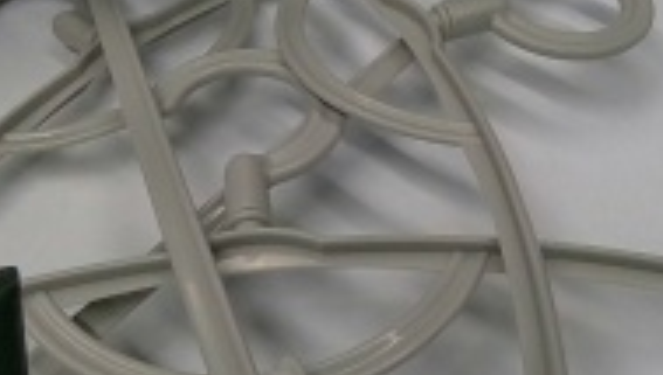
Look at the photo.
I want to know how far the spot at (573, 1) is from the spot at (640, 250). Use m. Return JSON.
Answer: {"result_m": 0.132}
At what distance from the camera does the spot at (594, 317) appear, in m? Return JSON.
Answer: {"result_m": 0.220}
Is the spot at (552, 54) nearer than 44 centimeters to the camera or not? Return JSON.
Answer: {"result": true}
